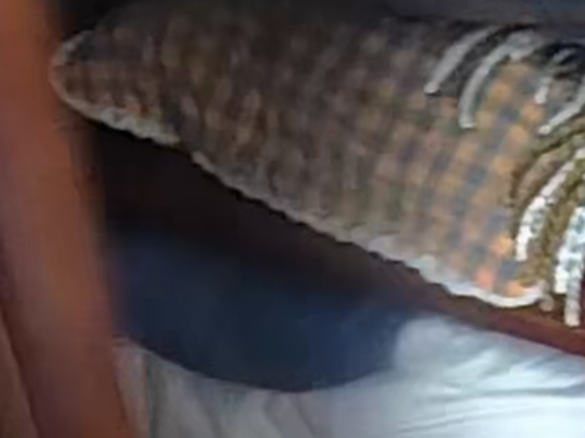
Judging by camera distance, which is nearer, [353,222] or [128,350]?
[353,222]

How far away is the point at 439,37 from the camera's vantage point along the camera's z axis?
27.10 inches

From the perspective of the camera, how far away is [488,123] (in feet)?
2.143

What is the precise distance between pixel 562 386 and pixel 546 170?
15.5cm

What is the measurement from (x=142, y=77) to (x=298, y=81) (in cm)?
9.9

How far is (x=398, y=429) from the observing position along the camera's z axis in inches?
29.48

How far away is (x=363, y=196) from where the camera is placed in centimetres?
66.1

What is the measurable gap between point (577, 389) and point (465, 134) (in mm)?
174

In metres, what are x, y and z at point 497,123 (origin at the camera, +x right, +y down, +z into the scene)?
(0.106, -0.049, 0.654)

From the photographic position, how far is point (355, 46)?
0.698 m

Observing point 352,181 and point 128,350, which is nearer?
point 352,181

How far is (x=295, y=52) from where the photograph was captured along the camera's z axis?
70.5 cm

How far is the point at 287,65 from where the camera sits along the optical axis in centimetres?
70.3

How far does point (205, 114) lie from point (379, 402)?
0.198 metres

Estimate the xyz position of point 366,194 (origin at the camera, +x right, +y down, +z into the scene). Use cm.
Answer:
(3.9, -1.3, 66.1)

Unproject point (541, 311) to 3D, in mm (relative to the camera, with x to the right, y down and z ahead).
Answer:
(120, 44, 607)

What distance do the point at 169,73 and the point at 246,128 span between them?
56mm

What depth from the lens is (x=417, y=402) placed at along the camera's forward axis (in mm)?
744

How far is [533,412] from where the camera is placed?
0.730 metres

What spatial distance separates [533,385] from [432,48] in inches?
8.01
